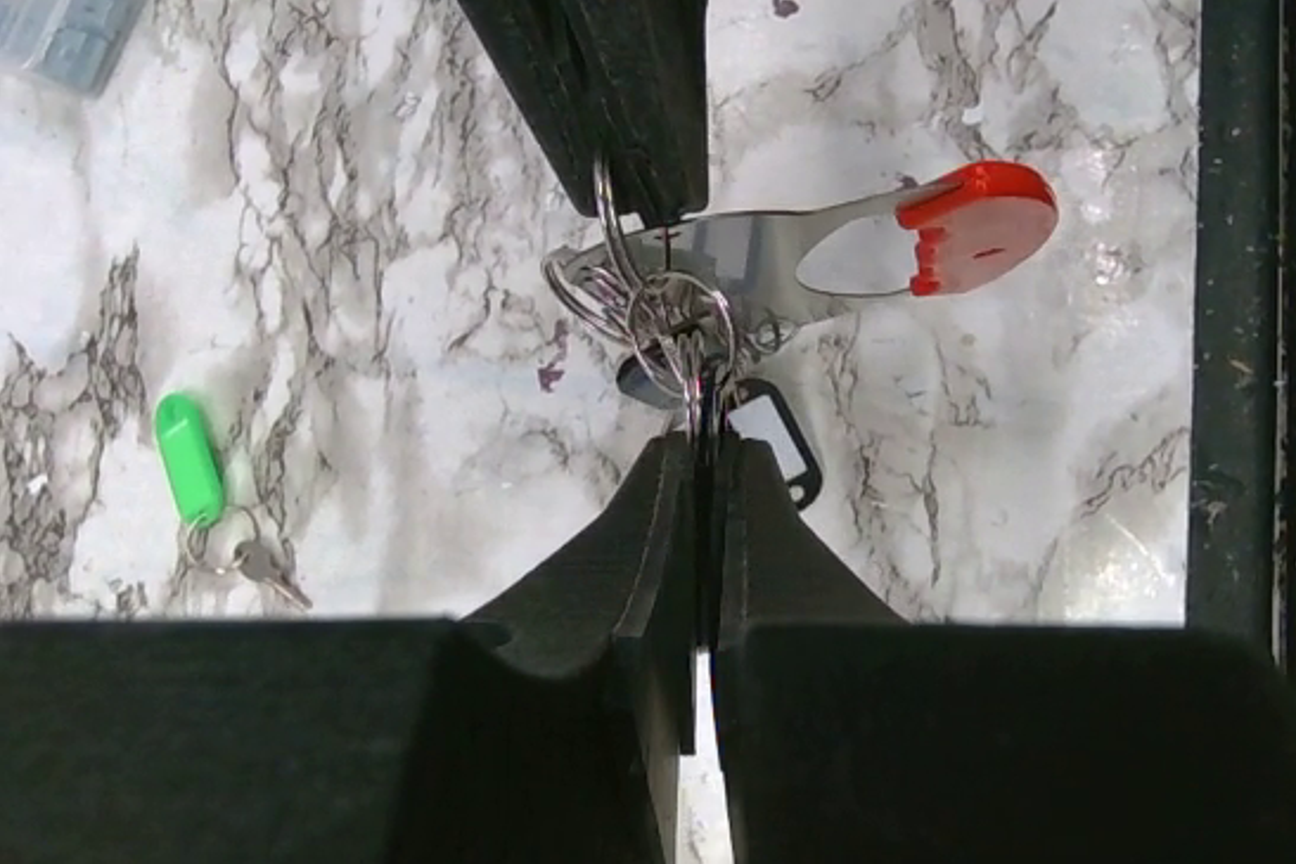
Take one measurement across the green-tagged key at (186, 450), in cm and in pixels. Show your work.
Physical size ≈ 4.9 cm
Opposite edges: (171, 394), (207, 526)
Size in pixels = √((207 − 171)² + (526 − 394)²) = 137 px
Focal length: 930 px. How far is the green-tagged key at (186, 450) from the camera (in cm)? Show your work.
Distance = focal length × physical size / size in pixels = 930 × 4.9 / 137 = 33.3 cm
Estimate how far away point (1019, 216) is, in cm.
16.4
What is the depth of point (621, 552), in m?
0.097
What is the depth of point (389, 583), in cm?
31.3
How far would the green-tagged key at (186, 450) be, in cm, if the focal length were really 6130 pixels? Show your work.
Distance = focal length × physical size / size in pixels = 6130 × 4.9 / 137 = 219.2 cm
